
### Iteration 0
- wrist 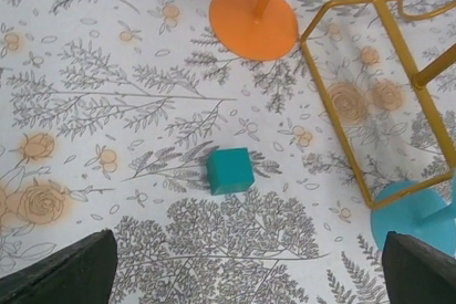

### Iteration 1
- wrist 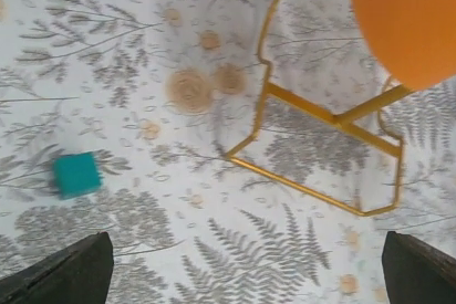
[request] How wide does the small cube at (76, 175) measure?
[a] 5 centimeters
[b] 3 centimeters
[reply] b
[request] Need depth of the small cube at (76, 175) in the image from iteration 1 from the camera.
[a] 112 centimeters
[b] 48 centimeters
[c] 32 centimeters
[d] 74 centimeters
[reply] c
